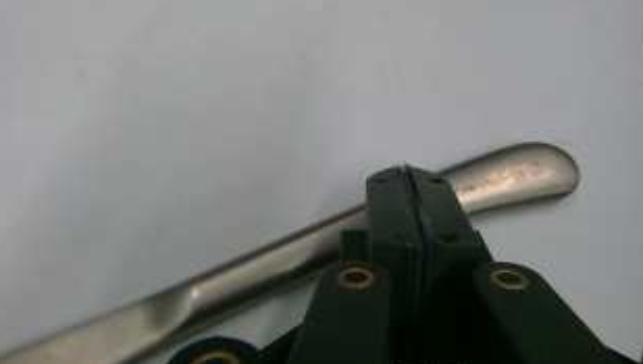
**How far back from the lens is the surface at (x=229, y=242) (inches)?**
About 5 inches

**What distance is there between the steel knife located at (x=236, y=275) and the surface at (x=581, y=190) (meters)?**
About 0.10 meters

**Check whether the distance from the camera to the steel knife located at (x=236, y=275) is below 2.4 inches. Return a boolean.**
False

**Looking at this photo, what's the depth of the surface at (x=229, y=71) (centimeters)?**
About 14 centimeters

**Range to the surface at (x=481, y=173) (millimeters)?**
About 122 millimeters

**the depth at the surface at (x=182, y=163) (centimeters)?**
About 13 centimeters

